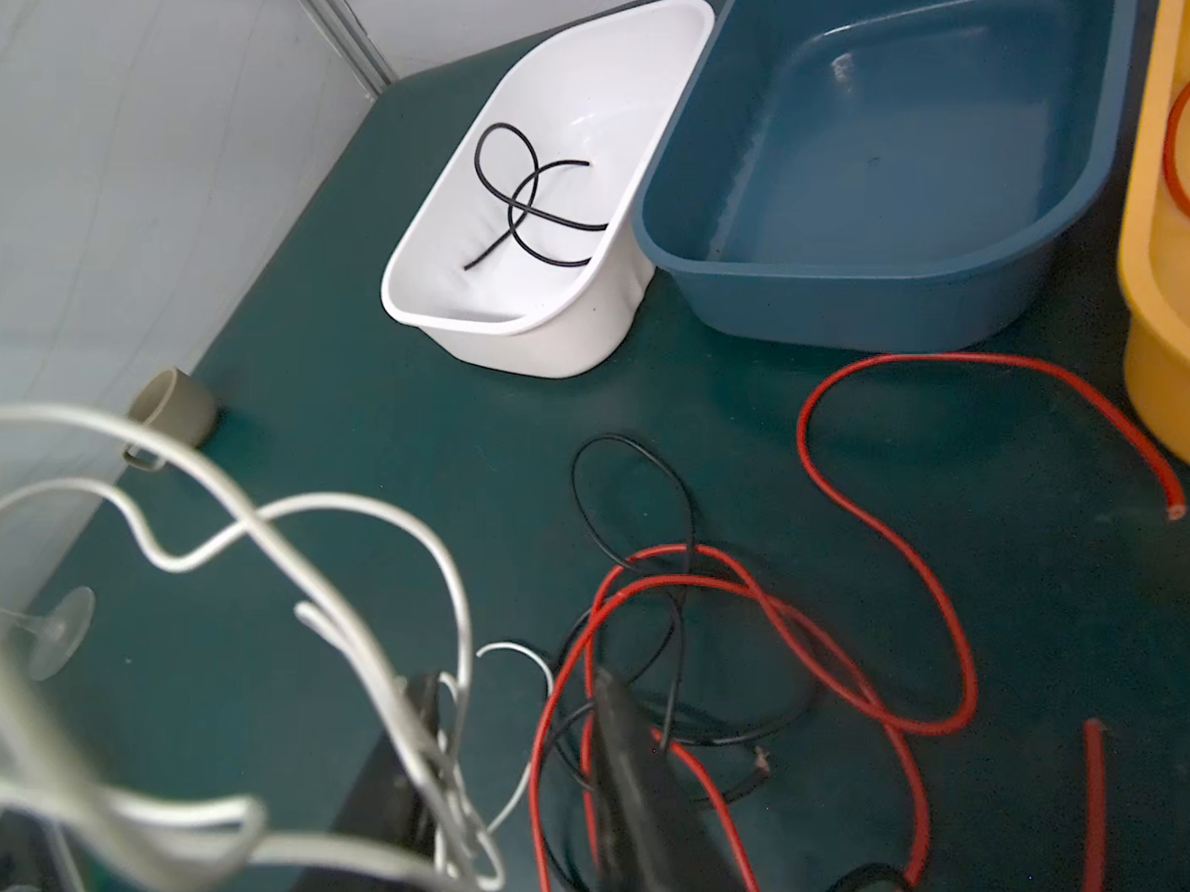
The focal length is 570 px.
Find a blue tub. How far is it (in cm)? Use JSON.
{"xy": [888, 146], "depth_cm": 29.4}
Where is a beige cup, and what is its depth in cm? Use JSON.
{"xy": [175, 406], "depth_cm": 48.2}
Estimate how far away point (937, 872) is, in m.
0.161
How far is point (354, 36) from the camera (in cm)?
73.2
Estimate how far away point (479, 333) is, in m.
0.291
